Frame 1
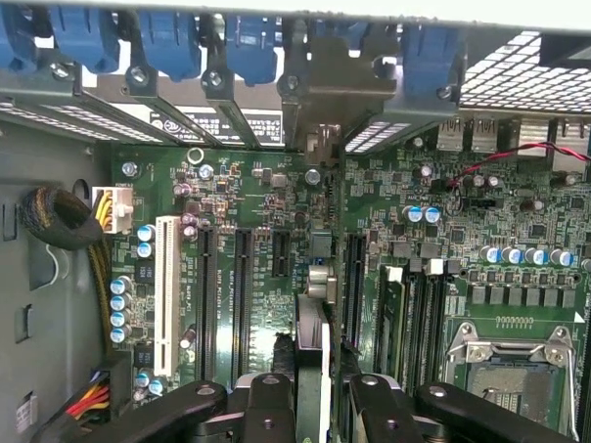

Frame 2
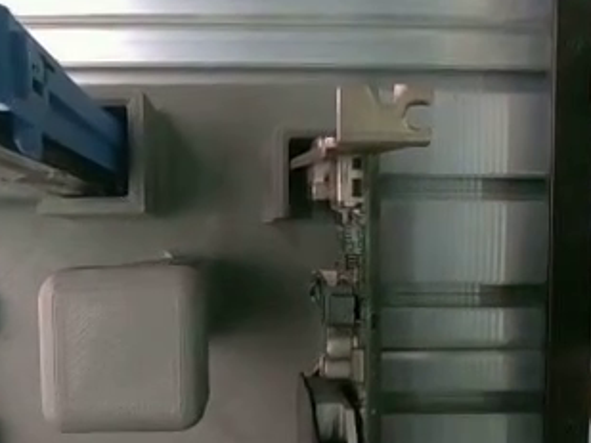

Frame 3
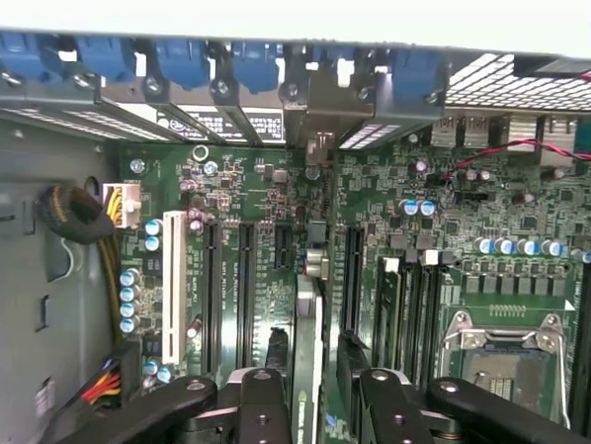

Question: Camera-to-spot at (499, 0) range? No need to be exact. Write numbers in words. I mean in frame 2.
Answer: twenty-eight centimetres

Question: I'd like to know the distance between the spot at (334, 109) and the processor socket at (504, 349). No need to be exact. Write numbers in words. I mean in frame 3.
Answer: twenty centimetres

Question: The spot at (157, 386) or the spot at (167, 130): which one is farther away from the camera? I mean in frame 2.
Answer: the spot at (167, 130)

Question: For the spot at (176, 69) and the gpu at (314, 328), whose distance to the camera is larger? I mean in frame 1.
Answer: the gpu at (314, 328)

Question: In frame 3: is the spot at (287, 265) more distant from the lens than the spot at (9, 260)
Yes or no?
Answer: yes

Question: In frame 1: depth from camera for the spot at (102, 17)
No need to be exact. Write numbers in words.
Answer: nine centimetres

